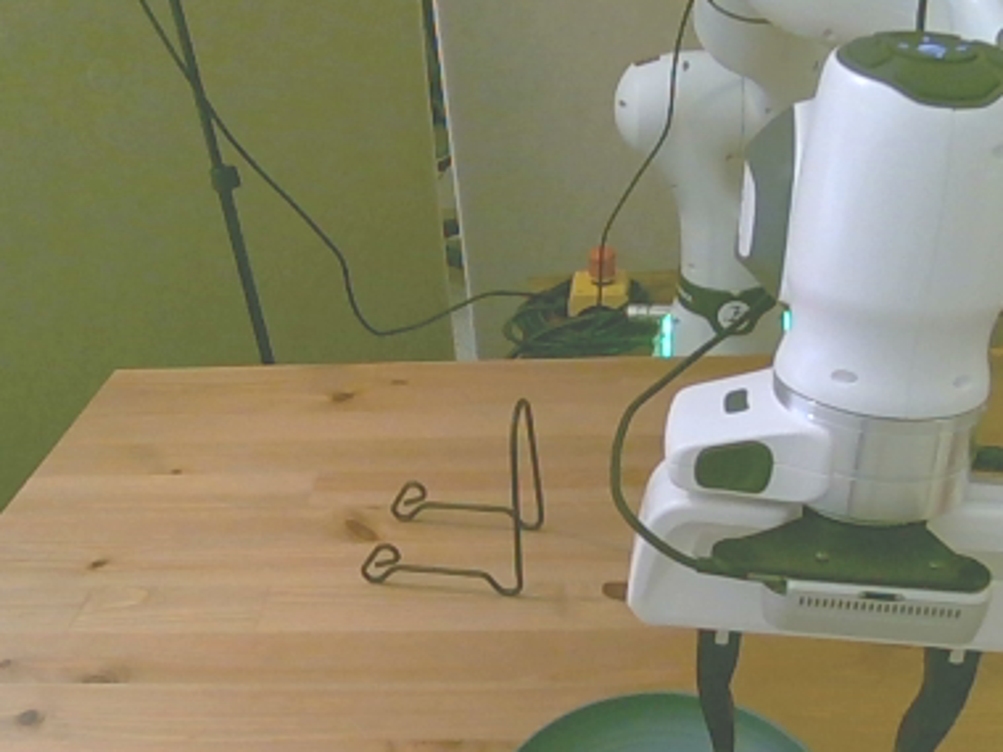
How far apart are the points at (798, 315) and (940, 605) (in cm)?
14.9
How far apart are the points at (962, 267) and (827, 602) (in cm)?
16.6
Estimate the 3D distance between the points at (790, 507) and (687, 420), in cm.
5.8
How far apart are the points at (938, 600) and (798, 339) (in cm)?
13.8
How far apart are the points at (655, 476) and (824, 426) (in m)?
0.089
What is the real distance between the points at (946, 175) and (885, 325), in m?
0.056
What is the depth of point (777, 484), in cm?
41.6
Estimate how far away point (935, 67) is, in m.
0.356
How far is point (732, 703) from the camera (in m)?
0.497
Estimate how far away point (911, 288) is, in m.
0.366
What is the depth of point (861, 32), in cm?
58.7
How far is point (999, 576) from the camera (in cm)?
44.5
